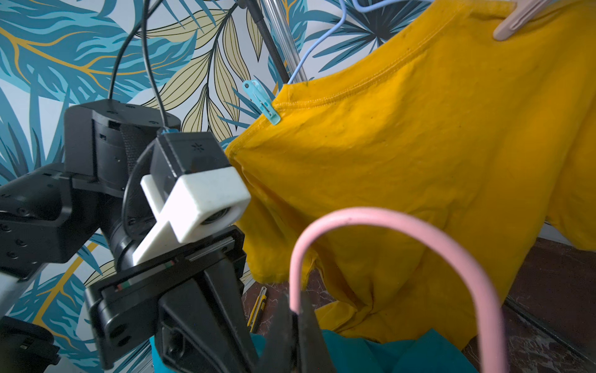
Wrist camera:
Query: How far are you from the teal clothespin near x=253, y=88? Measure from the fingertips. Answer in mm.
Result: 212 mm
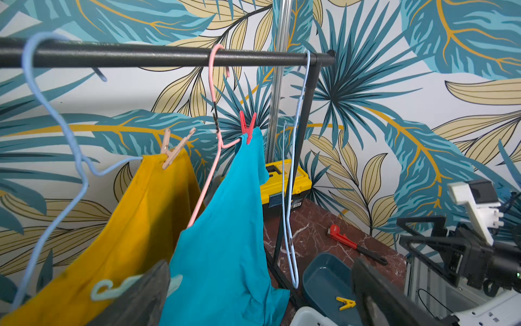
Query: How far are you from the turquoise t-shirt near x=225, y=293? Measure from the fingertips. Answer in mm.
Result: 334 mm
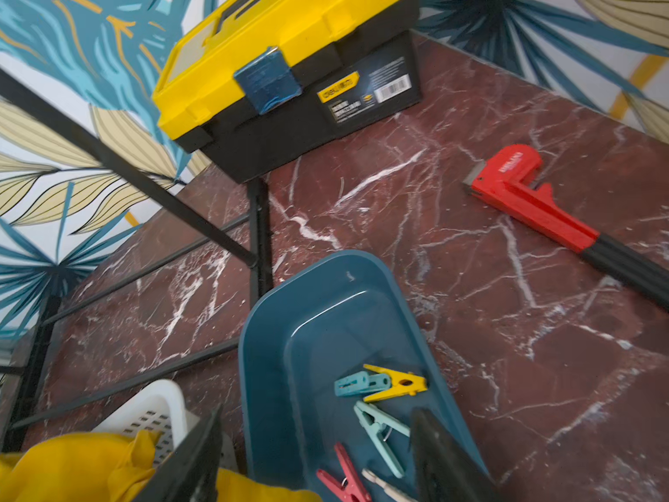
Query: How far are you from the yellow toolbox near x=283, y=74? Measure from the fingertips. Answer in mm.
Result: 363 mm
